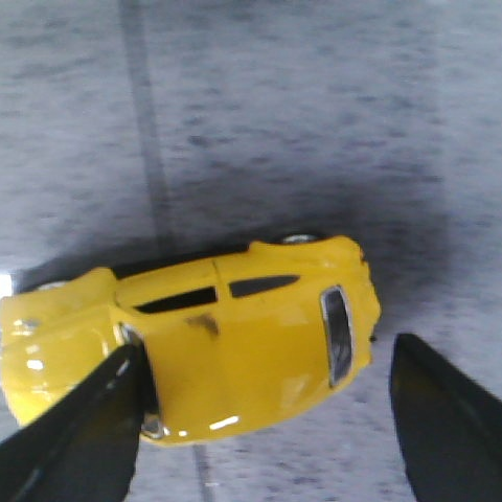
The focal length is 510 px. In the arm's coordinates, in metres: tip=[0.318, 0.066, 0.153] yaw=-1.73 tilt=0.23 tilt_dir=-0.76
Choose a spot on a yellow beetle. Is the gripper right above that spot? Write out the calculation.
Yellow beetle: at (194, 339)
Where the gripper would land: (276, 380)
Gap right in the image ~ -0.018 m
Gap up in the image ~ 0.011 m
Image right, in the arm's axes = (cos(yaw), sin(yaw)) = (cos(-1.73), sin(-1.73)) = (-0.159, -0.987)
Image up, in the arm's axes = (-sin(yaw), cos(yaw)) = (0.987, -0.159)
Move = gap right * image right + gap up * image up = -0.018 * (-0.159, -0.987) + 0.011 * (0.987, -0.159) = (0.014, 0.016) m
Target = tip + move = (0.318, 0.066) + (0.014, 0.016) = (0.332, 0.082) m
Distance to move = sqrt(0.014**2 + 0.016**2) = 0.021 m
Lined up (within 0.02 m)? 0.021 >= 0.02, so no
